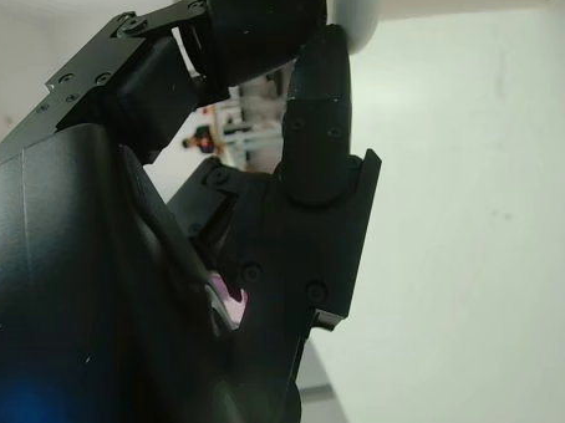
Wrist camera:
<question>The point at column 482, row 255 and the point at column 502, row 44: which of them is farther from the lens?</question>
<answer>The point at column 482, row 255 is further.</answer>
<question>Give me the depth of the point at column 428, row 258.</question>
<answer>13.1 in, roughly.</answer>
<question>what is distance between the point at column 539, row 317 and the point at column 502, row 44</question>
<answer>roughly 6.2 in</answer>
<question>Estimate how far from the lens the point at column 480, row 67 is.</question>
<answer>That's 9.5 in.</answer>
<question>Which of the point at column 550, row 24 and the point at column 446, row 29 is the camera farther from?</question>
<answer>The point at column 446, row 29 lies farther out.</answer>
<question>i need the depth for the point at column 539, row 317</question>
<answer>9.0 in, roughly.</answer>
